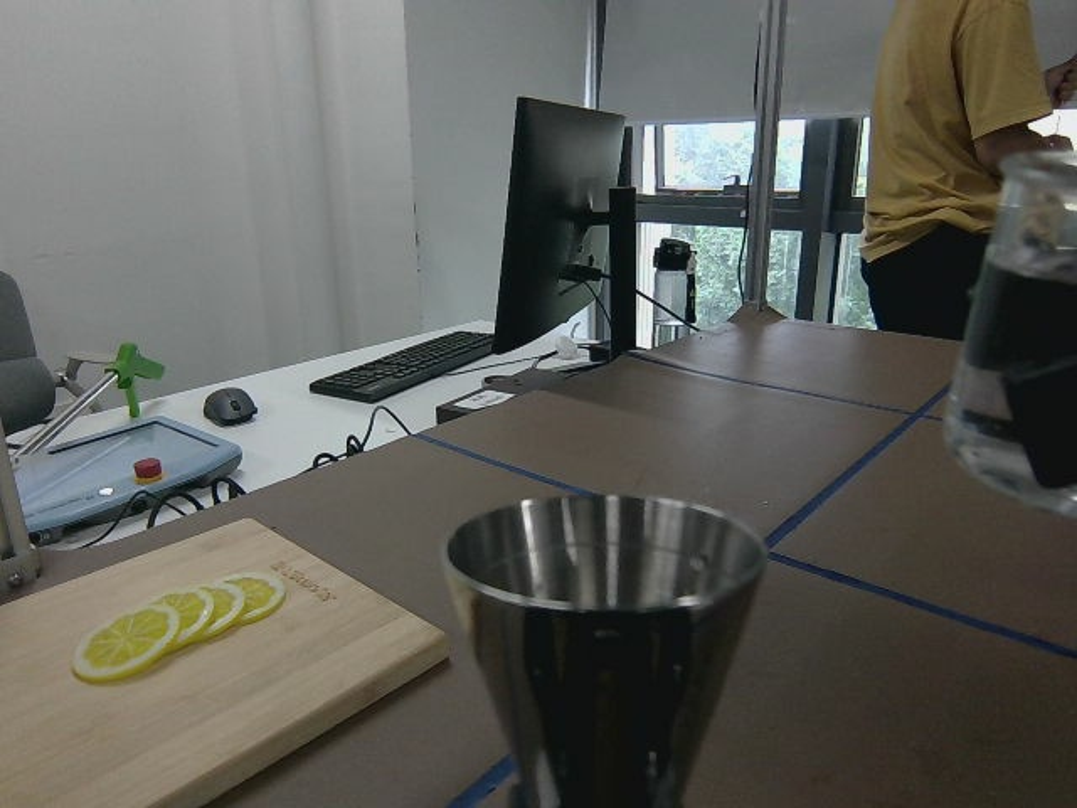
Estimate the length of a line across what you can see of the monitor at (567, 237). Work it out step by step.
Actual size ≈ 31.6 cm
Edges: (564, 320), (573, 106)
Size in pixels = √((573 − 564)² + (320 − 106)²) = 214 px
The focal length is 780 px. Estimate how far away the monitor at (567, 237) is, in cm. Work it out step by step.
Depth = focal length × actual size / size in pixels = 780 × 31.6 / 214 = 115.2 cm
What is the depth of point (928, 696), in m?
0.437
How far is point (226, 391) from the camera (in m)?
1.232
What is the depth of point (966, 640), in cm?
48.5
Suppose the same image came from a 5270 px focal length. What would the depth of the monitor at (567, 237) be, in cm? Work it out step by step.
Depth = focal length × actual size / size in pixels = 5270 × 31.6 / 214 = 778.2 cm
